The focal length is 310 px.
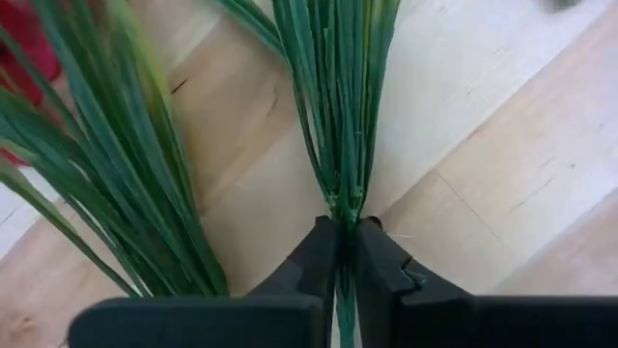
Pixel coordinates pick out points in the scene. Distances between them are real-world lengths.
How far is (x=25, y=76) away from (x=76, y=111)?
2.1 centimetres

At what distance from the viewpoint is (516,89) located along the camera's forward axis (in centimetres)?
10.0

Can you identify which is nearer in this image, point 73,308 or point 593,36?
point 593,36

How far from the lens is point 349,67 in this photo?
0.324ft

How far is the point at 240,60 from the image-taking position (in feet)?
0.341

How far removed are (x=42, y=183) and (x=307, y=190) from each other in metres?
0.097

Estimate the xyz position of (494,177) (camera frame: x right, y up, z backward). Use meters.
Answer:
(0.061, 0.000, -0.103)

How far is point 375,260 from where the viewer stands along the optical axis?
72 millimetres

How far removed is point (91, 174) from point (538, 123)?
152mm

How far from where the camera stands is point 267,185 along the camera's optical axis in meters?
0.108

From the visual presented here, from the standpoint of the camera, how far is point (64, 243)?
11.4 cm

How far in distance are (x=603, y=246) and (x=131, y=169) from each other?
0.525 feet

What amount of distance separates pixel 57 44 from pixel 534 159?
162mm

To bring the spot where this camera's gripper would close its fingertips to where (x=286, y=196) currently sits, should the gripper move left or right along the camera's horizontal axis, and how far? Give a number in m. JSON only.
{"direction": "left", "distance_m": 0.019}

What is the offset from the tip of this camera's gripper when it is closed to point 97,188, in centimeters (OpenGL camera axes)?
(-8.6, 1.5, 0.0)

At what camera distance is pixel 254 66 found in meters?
0.104

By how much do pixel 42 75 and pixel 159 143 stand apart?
49 mm

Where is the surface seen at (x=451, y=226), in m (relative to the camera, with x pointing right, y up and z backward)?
(0.047, -0.017, -0.105)

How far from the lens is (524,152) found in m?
0.101

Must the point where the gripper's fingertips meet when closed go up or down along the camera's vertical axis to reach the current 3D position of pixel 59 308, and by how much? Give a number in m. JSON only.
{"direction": "down", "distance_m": 0.031}

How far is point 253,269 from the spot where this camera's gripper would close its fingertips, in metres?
0.034

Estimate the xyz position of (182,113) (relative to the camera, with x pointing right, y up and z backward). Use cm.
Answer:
(-4.5, 2.2, -10.7)

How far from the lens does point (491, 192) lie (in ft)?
0.339
